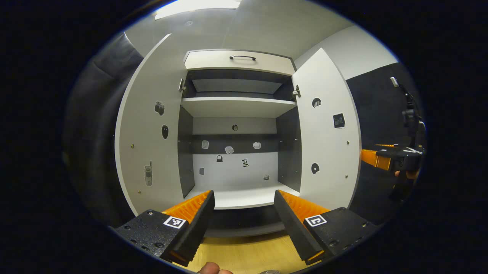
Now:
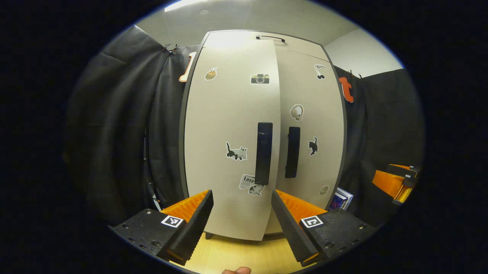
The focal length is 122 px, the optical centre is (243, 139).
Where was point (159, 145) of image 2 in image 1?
hidden
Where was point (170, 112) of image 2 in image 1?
hidden
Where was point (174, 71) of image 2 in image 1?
hidden
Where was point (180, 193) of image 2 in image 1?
hidden
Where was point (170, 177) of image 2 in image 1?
hidden
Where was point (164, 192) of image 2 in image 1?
hidden
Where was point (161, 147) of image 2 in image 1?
hidden
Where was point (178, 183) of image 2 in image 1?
hidden
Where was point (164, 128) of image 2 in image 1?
hidden
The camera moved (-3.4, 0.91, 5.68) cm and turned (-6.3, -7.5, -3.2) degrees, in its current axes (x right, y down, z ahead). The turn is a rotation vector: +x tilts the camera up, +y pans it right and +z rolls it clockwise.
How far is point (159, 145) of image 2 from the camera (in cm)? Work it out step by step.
Same point in image 1: hidden, so can't triangulate
Estimated depth: about 62.0 cm
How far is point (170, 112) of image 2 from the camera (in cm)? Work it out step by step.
Same point in image 1: hidden, so can't triangulate
Estimated depth: about 63.6 cm
